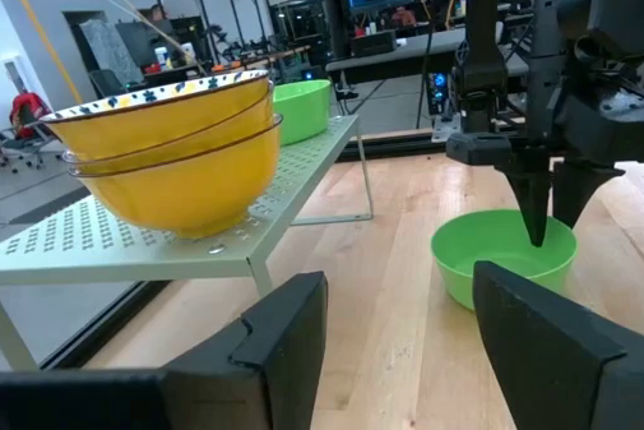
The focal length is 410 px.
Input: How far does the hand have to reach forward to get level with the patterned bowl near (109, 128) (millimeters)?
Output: Estimated 86 millimeters.
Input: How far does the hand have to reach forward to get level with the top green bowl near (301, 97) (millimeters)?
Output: Estimated 325 millimeters.
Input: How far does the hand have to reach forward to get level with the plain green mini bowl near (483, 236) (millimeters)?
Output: Estimated 255 millimeters.
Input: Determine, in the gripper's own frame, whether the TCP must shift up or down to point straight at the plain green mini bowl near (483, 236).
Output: The gripper should go down.
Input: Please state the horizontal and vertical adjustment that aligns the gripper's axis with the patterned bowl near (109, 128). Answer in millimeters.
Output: You'd move 121 millimeters left and 25 millimeters up.
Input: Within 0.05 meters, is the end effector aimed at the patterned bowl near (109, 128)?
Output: no
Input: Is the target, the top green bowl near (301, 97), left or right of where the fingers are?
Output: Hmm, left.
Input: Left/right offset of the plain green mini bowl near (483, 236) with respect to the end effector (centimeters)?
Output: Around 10.6 centimeters right.
